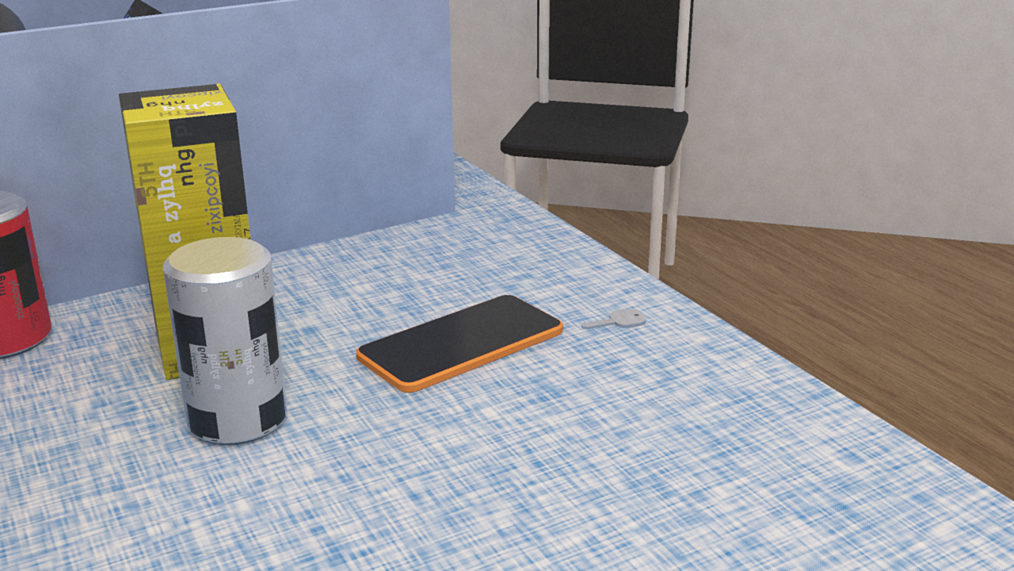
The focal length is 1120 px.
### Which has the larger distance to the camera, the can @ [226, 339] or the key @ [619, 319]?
the key

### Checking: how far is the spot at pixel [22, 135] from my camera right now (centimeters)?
85.4 centimeters

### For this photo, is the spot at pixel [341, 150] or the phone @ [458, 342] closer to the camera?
the phone @ [458, 342]

